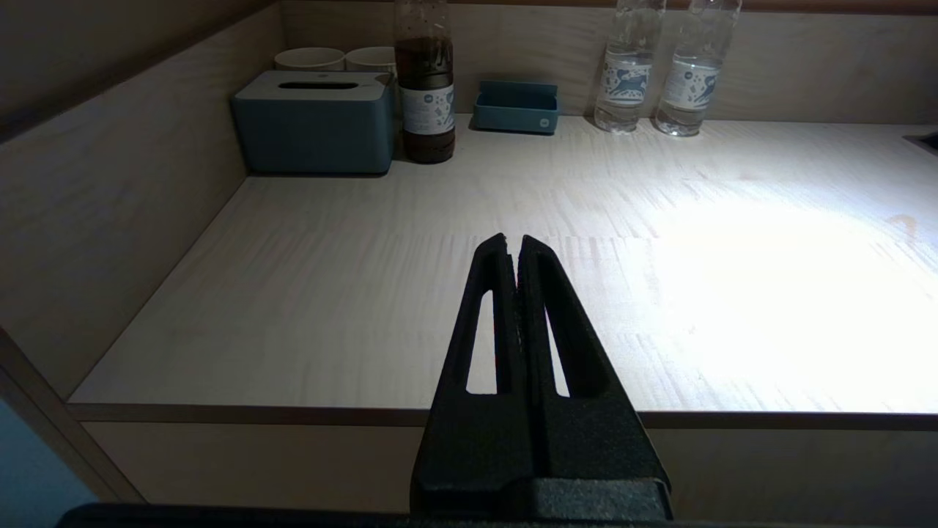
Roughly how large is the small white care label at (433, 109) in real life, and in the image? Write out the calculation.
Physical size ≈ 5.9 cm
Endpoints: (402, 111), (453, 109)
Size in the image = √((453 - 402)² + (111 - 109)²) = 51 px
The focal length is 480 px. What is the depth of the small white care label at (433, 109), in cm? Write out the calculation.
Depth = focal length × physical size / size in the image = 480 × 5.9 / 51 = 55.5 cm
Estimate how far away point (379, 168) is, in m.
0.553
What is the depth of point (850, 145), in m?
0.661
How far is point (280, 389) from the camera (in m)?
0.320
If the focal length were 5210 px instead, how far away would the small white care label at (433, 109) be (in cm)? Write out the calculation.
Depth = focal length × physical size / size in the image = 5210 × 5.9 / 51 = 602.7 cm
